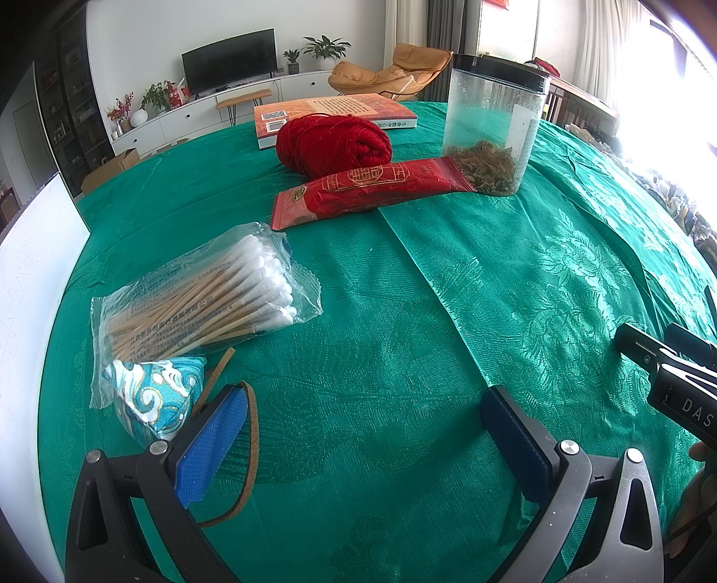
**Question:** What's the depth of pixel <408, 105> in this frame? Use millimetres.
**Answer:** It's roughly 387 mm from the lens.

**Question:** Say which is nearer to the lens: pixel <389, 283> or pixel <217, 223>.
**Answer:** That would be pixel <389, 283>.

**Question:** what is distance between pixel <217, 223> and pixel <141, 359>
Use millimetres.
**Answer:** I'd say 126 mm.

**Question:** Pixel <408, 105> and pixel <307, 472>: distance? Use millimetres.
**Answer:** Approximately 524 mm.

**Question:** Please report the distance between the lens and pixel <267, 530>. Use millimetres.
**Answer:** Approximately 75 mm.

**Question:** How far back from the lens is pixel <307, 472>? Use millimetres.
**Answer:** Roughly 91 mm from the viewpoint.

